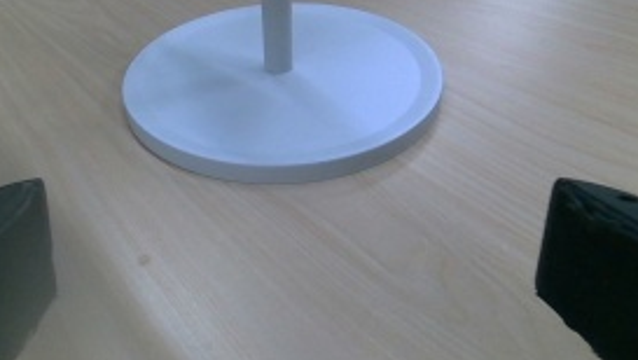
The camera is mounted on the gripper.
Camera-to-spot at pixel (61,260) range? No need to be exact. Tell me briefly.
About 0.22 meters from the camera.

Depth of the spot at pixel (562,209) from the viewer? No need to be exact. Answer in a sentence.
It's roughly 0.08 meters from the lens.

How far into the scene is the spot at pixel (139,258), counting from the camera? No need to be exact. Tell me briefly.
0.23 meters from the camera.

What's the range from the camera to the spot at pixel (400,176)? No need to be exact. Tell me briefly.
0.27 meters, roughly.

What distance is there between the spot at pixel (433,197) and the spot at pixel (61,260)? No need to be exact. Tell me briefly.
approx 0.18 meters

